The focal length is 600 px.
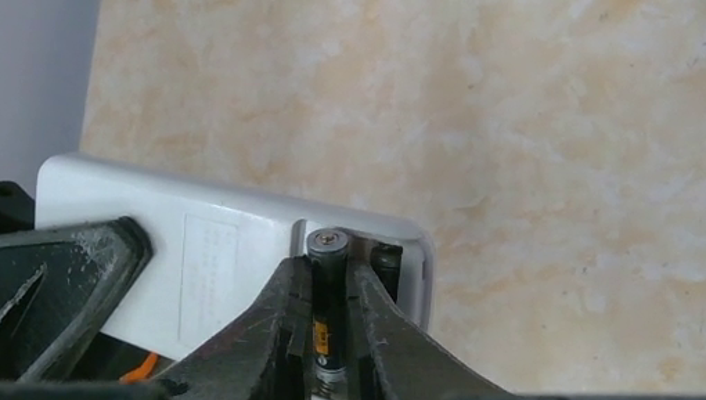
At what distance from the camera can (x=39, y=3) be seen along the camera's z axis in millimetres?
685

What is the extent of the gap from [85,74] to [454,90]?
0.503m

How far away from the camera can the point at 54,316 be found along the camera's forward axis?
17.5 centimetres

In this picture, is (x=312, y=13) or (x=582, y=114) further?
(x=312, y=13)

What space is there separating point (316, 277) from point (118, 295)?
6.9 centimetres

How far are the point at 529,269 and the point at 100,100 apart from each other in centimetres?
50.2

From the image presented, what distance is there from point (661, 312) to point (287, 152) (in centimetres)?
31.0

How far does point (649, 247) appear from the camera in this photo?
1.221 ft

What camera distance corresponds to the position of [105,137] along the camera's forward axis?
0.646 meters

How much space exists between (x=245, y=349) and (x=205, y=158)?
0.500m

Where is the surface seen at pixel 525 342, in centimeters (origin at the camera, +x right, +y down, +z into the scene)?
(11.4, 9.4, 40.0)

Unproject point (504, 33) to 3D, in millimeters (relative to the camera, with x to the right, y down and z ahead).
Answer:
(112, -123, 442)

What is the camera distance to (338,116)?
502 millimetres

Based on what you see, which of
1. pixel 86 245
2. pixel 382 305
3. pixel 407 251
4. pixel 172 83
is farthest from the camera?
pixel 172 83

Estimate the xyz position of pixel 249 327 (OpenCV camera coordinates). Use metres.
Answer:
(-0.017, 0.021, 0.099)

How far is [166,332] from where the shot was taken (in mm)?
170

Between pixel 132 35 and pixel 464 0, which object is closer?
pixel 464 0

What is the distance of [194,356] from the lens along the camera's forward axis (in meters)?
0.088

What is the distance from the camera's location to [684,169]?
0.370 metres

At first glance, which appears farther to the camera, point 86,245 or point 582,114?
point 582,114

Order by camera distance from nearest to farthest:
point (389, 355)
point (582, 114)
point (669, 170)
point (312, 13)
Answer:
point (389, 355), point (669, 170), point (582, 114), point (312, 13)

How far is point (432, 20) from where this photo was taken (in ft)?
1.551

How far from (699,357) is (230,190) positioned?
1.034 feet
